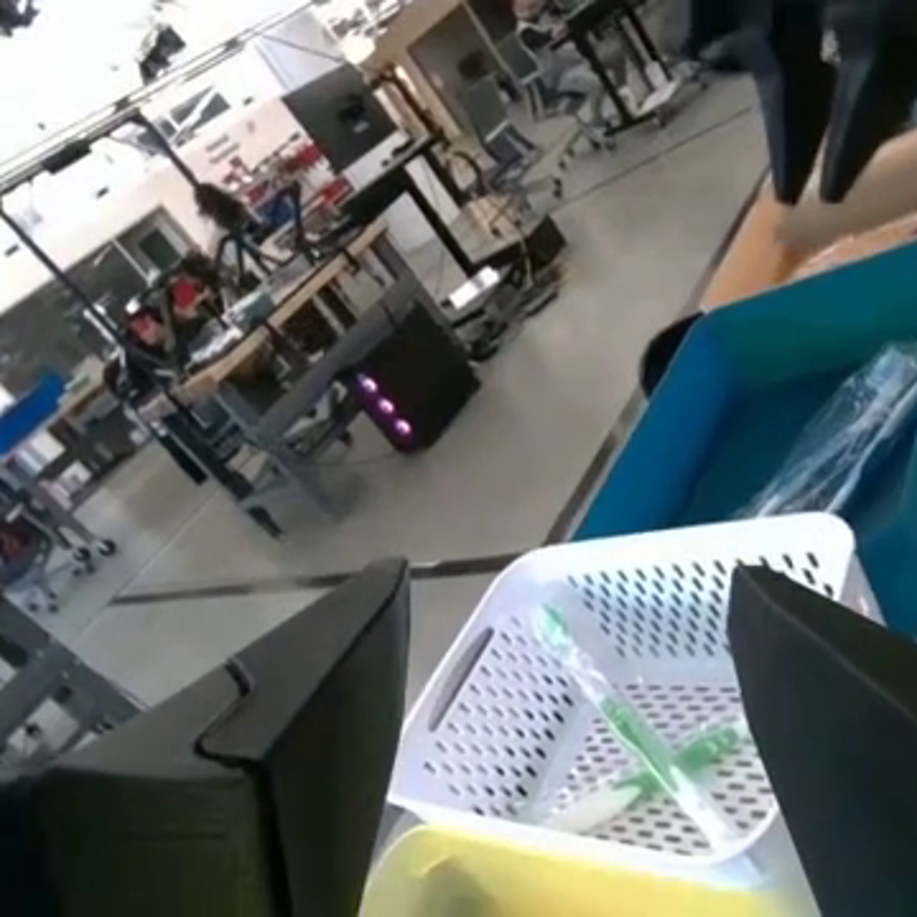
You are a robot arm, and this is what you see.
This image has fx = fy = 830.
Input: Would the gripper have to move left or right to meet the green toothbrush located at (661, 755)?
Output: right
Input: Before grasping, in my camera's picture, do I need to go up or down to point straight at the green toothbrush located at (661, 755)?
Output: down
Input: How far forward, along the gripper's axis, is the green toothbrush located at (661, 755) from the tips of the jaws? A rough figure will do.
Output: approximately 21 cm
